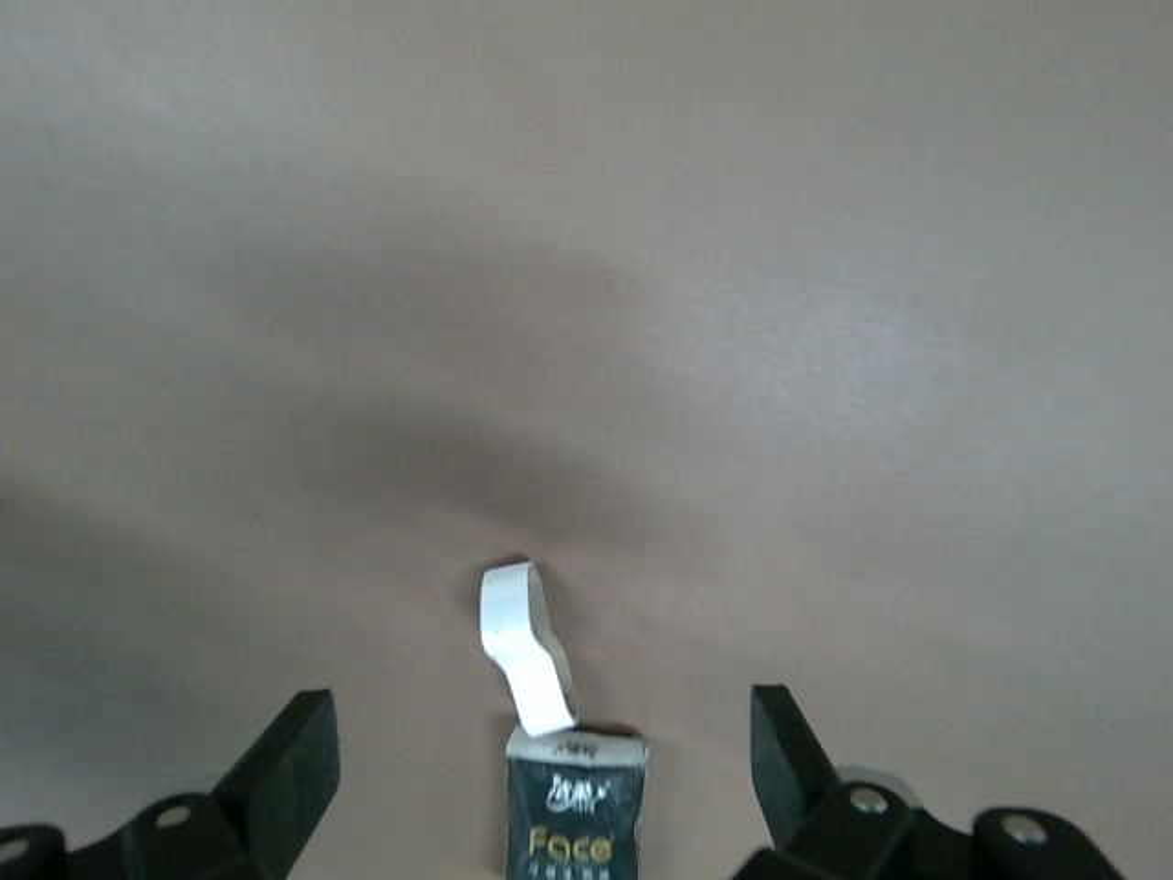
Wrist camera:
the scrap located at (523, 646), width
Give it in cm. approx. 2.5 centimetres
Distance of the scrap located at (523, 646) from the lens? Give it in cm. approx. 25.1 centimetres
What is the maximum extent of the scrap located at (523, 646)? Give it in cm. approx. 6.5 centimetres
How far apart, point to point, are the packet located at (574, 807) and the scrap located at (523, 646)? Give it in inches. approx. 2.6 inches
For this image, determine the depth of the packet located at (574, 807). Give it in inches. approx. 10.3 inches
